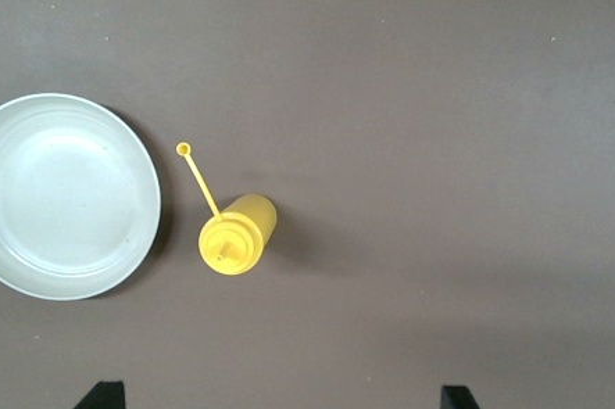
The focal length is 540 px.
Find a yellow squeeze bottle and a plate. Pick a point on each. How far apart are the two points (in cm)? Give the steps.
Yellow squeeze bottle: pixel (233, 237), depth ~ 39.2 cm
Plate: pixel (56, 182), depth ~ 52.3 cm
Offset across the image ~ 20.1 cm
Depth offset = 52.3 - 39.2 = 13.1 cm
Total distance = sqrt(offset across the image**2 + depth offset**2) = sqrt(20.1**2 + 13.1**2) = 24.0 cm
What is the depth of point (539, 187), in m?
0.53
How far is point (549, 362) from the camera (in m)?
0.56
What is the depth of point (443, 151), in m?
0.53
